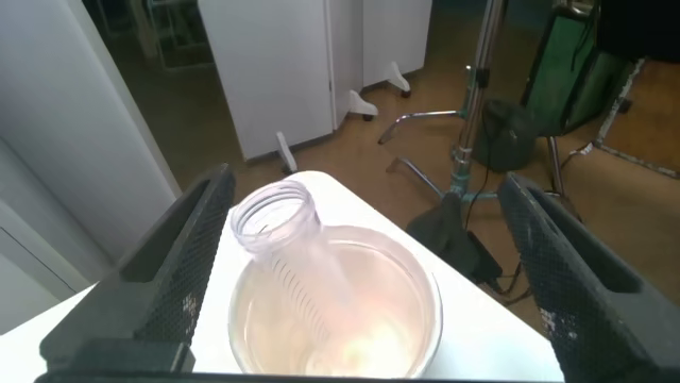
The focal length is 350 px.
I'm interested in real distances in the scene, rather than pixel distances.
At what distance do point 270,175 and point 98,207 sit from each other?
2.093ft

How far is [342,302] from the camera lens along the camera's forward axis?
0.435 feet

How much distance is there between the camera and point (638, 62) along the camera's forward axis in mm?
1178

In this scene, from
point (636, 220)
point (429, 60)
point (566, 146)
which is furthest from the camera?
point (429, 60)

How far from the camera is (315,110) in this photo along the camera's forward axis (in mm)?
1398

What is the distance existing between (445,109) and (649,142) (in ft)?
2.55

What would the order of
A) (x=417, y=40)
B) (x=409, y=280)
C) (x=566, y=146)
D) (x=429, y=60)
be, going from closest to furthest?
(x=409, y=280) < (x=566, y=146) < (x=417, y=40) < (x=429, y=60)

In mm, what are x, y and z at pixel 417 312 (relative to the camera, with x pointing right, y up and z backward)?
(28, -41, -121)

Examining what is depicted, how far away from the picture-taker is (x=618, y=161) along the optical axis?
51.86 inches

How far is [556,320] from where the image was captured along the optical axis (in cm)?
8.8

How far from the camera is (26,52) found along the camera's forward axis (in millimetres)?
615

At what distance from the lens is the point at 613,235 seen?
3.529 feet

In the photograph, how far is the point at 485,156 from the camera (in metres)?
1.35

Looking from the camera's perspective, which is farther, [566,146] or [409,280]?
[566,146]

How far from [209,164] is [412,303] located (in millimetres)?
1506

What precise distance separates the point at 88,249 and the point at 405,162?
39.19 inches

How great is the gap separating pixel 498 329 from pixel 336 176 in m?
1.18

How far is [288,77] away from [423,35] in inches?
34.85

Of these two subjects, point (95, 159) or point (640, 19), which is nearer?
point (95, 159)

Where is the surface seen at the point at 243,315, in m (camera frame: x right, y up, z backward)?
(-0.032, -0.041, -0.118)

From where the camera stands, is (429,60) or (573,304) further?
(429,60)

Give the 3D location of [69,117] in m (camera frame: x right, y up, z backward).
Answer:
(-0.556, 0.161, -0.708)

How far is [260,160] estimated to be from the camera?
58.71 inches
